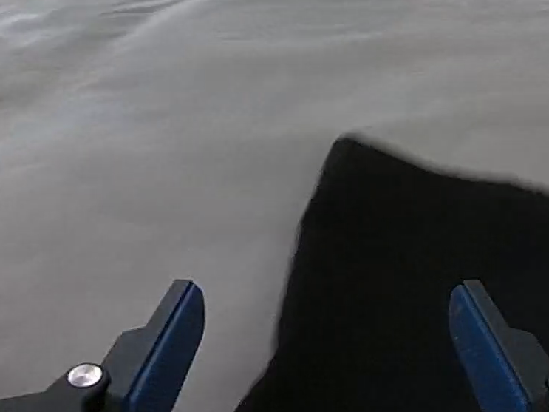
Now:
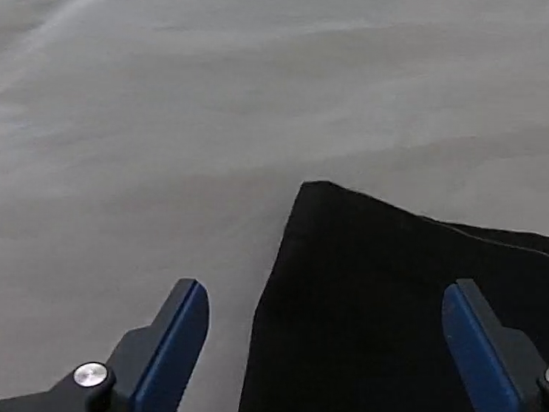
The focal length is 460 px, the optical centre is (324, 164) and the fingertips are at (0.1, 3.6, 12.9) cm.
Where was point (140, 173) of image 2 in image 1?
[209, 138]
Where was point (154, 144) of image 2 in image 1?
[220, 118]
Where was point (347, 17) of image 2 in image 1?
[370, 30]
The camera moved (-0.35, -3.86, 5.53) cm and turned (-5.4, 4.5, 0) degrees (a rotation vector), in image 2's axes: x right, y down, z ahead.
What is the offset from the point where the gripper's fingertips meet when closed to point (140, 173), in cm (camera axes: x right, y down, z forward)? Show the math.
Same point in image 1: (209, 138)
Lens distortion: small
Without the rotation = (209, 138) rotated by (5.4, -4.5, 0) degrees = (168, 93)
Disparity in y = 93 - 173 = -80 px
Pixels from centre = 93 - 164 = -71 px
Depth = (focal length * move down - pixels from centre * move ahead) / disparity = (460 * (-3.86) - (-71) * 5.53) / (-80) = (-1775.6 - (-392.63)) / (-80) = -1382.97 / (-80) = 17.3 cm
Right of the camera ≈ -7.4 cm
Down from the camera ≈ 0.4 cm
From the fingertips = (right, down, depth) - fingertips = (-7.4, 0.4, 17.3) - (0.1, 3.6, 12.9) = (-7.5, -3.2, 4.4) cm
Would closing now pinch that exact spot? no
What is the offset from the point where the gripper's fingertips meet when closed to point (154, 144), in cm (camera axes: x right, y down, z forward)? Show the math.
Same point in image 1: (220, 118)
Lens distortion: small
Without the rotation = (220, 118) rotated by (5.4, -4.5, 0) degrees = (179, 72)
Disparity in y = 72 - 144 = -72 px
Pixels from centre = 72 - 164 = -92 px
Depth = (focal length * move down - pixels from centre * move ahead) / disparity = (460 * (-3.86) - (-92) * 5.53) / (-72) = (-1775.6 - (-508.76)) / (-72) = -1266.84 / (-72) = 17.6 cm
Right of the camera ≈ -6.8 cm
Down from the camera ≈ -0.8 cm
From the fingertips = (right, down, depth) - fingertips = (-6.8, -0.8, 17.6) - (0.1, 3.6, 12.9) = (-6.9, -4.4, 4.7) cm
Would closing now pinch that exact spot? no
